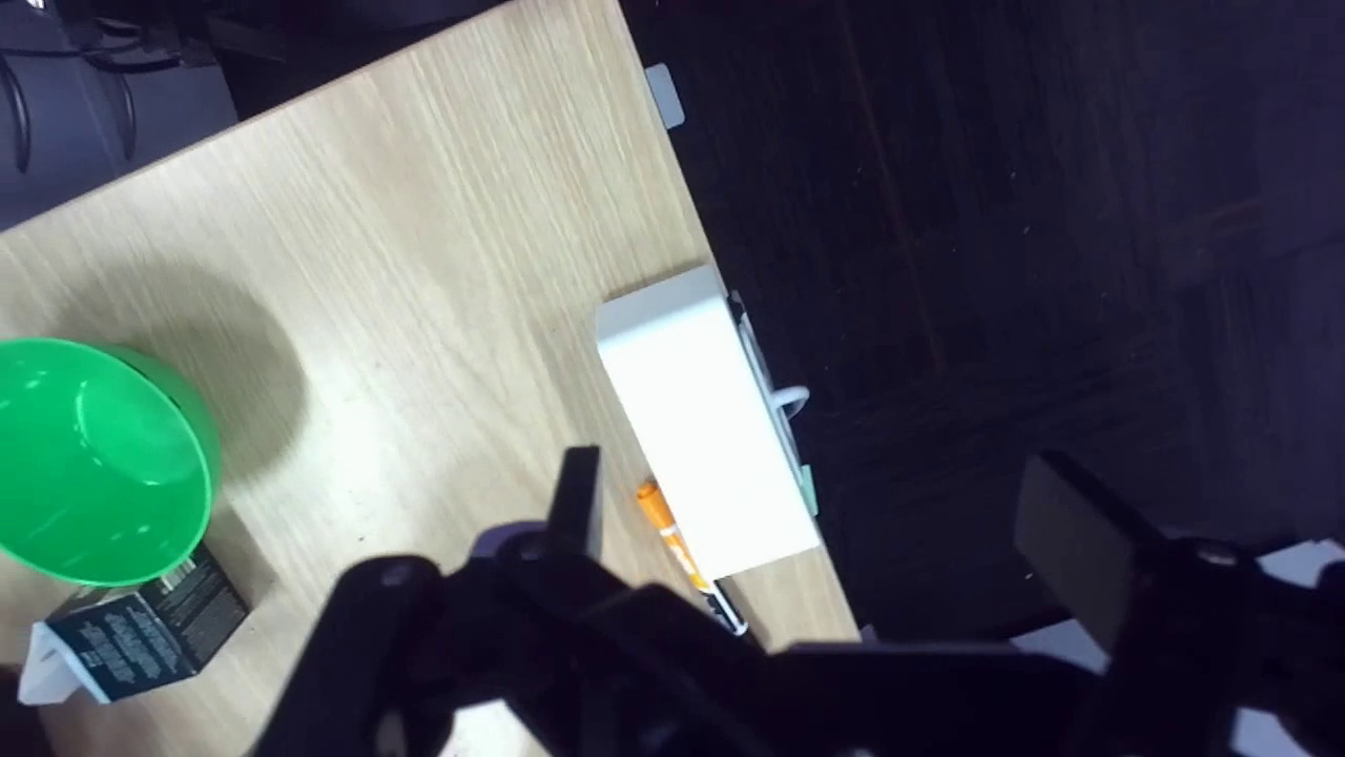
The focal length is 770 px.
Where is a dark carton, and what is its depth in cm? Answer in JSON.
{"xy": [152, 631], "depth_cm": 48.4}
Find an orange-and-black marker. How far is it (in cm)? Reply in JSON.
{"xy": [678, 541], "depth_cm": 50.5}
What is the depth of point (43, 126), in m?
0.714
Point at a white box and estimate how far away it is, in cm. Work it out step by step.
Pixel: (704, 426)
Edge pixels: (646, 288), (767, 562)
Span in pixels = √((767 − 646)² + (562 − 288)²) = 300 px
True span ≈ 17.8 cm
Distance = focal length × true span ÷ span in pixels = 770 × 17.8 ÷ 300 = 45.7 cm
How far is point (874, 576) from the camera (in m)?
1.413
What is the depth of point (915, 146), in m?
1.147
